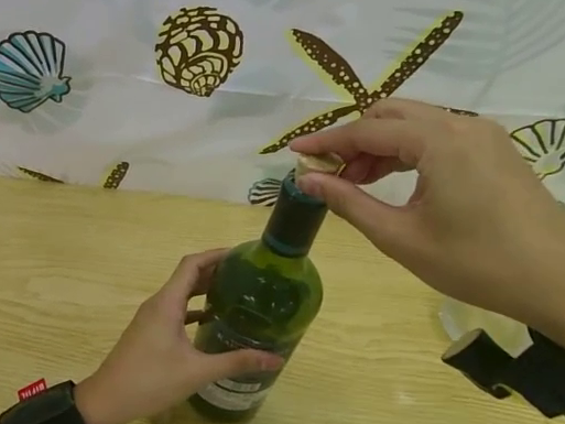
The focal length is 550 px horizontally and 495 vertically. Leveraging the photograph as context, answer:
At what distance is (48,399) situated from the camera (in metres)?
0.329

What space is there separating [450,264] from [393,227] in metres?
0.027

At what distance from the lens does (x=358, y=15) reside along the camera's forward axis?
504 millimetres

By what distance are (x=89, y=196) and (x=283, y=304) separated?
1.210 ft

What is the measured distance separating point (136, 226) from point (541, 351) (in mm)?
458

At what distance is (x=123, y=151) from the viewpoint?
0.618 meters

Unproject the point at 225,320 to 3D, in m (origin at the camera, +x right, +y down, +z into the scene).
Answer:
(-0.038, 0.081, 0.382)

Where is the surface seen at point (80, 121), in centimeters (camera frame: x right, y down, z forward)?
(-21.7, -11.0, 57.2)

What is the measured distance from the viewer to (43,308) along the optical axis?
1.714 ft

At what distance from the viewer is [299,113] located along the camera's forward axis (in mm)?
580

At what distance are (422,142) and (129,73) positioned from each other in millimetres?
367

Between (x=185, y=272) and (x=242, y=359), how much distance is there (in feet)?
0.240

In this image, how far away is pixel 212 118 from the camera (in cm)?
58.2

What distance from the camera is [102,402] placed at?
13.38 inches

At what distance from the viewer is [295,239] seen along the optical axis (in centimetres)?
33.5

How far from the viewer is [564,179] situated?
70.3 centimetres

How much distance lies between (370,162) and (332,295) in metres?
0.351

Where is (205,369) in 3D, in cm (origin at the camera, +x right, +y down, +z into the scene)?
(-4.9, 11.3, 36.2)
